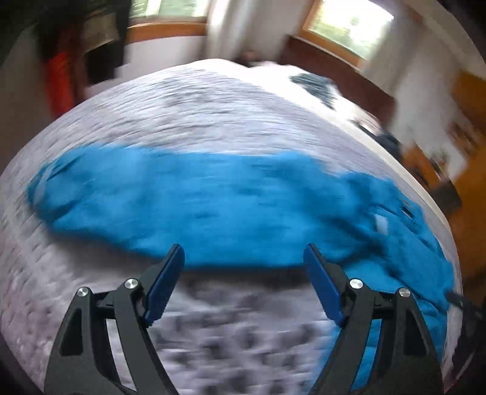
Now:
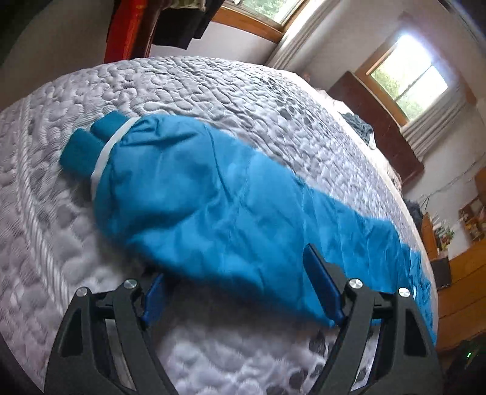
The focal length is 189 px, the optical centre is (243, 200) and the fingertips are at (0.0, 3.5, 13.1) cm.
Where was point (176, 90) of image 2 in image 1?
[81, 130]
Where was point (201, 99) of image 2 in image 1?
[98, 128]
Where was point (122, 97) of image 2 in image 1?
[50, 152]
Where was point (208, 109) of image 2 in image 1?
[102, 133]
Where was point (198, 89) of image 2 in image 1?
[95, 121]
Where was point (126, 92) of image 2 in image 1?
[52, 148]
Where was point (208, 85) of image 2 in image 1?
[104, 114]
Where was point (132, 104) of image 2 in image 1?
[55, 154]
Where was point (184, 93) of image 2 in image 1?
[86, 129]
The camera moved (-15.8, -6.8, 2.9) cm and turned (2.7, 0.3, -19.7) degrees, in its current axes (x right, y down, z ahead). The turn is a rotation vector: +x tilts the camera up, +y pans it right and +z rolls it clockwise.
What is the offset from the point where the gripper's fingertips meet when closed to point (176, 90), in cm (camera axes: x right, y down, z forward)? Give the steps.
In image 1: (81, 130)
Lens distortion: too large to triangulate
Depth by eye ≈ 22.0 cm
Right of the camera ≈ -9.4 cm
Down from the camera ≈ -15.6 cm
From the fingertips = (right, down, depth) − fingertips = (-9.4, -15.6, 22.0) − (0.0, 3.5, 13.1) = (-9.4, -19.1, 8.9) cm
Between the fingers? no
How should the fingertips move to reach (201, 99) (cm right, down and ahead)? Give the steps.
In image 1: (98, 128)
Lens distortion: too large to triangulate
Depth by eye ≈ 24.0 cm
Right of the camera ≈ -6.0 cm
Down from the camera ≈ -14.6 cm
From the fingertips = (right, down, depth) − fingertips = (-6.0, -14.6, 24.0) − (0.0, 3.5, 13.1) = (-6.0, -18.1, 10.9) cm
Between the fingers? no
